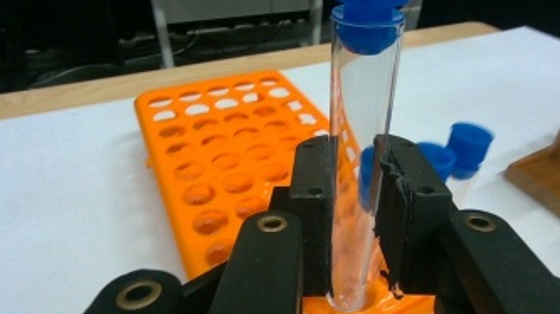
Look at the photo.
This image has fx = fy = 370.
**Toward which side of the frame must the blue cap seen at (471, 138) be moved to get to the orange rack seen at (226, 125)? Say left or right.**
Left.

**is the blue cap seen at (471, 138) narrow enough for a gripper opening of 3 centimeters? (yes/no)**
Yes.

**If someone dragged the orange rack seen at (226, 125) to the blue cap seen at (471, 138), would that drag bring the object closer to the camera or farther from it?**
Closer.

